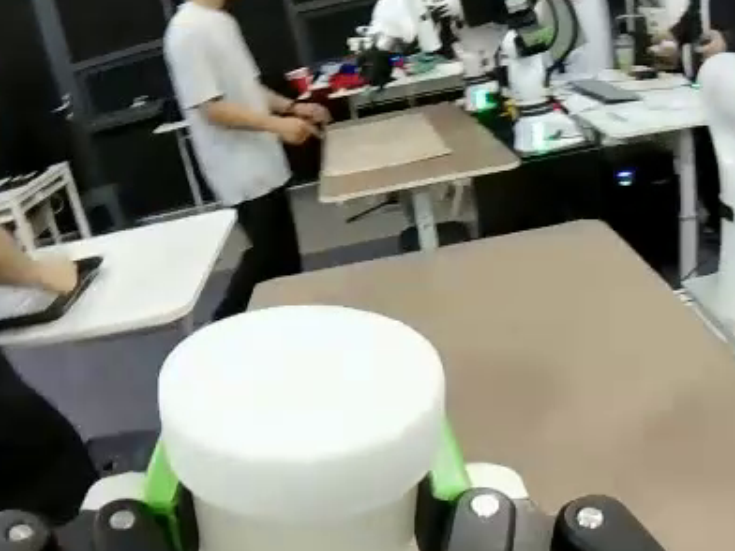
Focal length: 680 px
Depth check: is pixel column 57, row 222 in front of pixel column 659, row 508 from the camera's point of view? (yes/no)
No.

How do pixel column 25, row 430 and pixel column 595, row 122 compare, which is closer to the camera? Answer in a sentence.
Weighing pixel column 25, row 430 against pixel column 595, row 122 for camera distance, the nearer is pixel column 25, row 430.

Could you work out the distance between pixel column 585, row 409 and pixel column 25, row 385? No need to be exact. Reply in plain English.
Straight-line distance, pixel column 585, row 409 to pixel column 25, row 385: 85 centimeters.

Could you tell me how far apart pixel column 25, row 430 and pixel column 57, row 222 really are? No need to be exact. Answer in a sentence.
In the real scene, pixel column 25, row 430 and pixel column 57, row 222 are separated by 347 centimeters, point to point.

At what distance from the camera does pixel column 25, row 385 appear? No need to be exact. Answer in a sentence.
Pixel column 25, row 385 has a depth from the camera of 100 centimeters.

